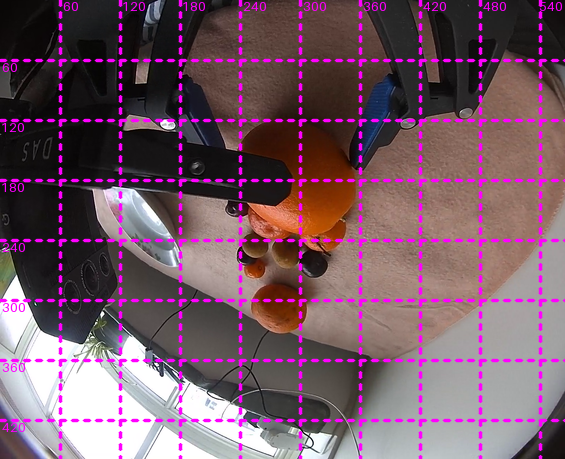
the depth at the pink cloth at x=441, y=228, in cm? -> 13.9
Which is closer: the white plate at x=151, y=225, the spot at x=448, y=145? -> spot at x=448, y=145
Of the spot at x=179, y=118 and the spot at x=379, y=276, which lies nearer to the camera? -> spot at x=179, y=118
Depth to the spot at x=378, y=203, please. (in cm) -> 15.0
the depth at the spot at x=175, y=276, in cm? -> 43.6
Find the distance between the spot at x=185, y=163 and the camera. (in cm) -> 6.3
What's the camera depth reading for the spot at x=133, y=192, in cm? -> 27.2
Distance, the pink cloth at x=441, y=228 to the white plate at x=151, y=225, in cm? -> 38.7
